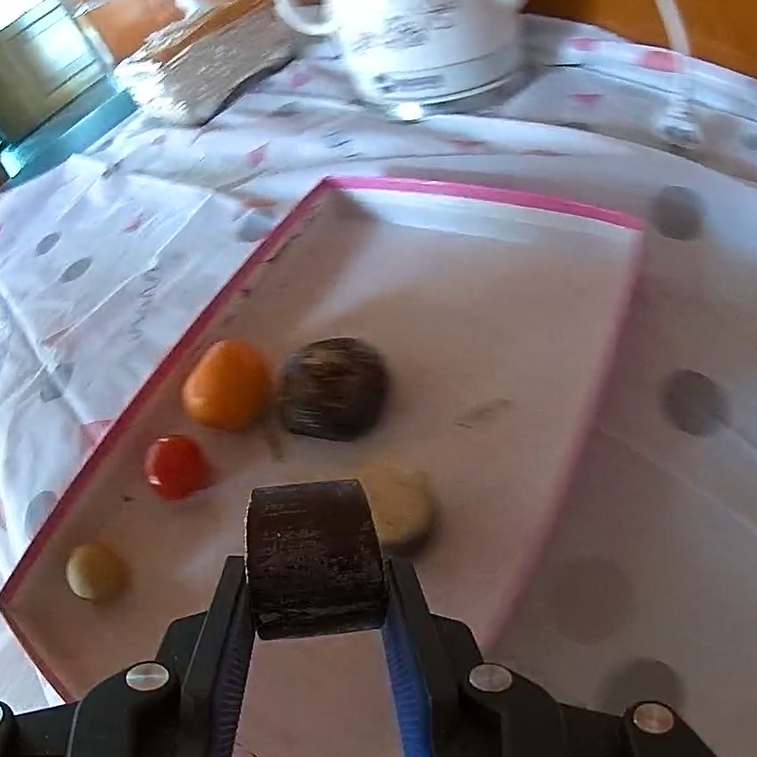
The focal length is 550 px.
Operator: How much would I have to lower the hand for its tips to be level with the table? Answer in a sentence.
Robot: To bring its tips level with the table, the hand must descend 2.7 in.
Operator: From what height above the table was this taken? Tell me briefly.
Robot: The lens's height over the table is 7.5 in.
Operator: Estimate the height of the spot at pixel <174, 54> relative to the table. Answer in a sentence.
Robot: Relative to the table, the height of the spot at pixel <174, 54> is 3.2 in.
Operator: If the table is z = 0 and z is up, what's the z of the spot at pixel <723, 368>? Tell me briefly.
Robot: The spot at pixel <723, 368> is 0.0 in above the table.
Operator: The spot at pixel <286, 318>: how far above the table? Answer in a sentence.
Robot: Relative to the table, the height of the spot at pixel <286, 318> is 0.0 in.
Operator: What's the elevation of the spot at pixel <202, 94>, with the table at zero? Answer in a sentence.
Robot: Measured up from the table, the spot at pixel <202, 94> is at 1.0 in.
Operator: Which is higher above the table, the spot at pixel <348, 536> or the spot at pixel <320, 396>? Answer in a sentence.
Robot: Of the spot at pixel <348, 536> and the spot at pixel <320, 396>, the spot at pixel <348, 536> is higher.
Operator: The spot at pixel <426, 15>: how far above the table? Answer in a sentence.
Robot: Relative to the table, the height of the spot at pixel <426, 15> is 3.2 in.
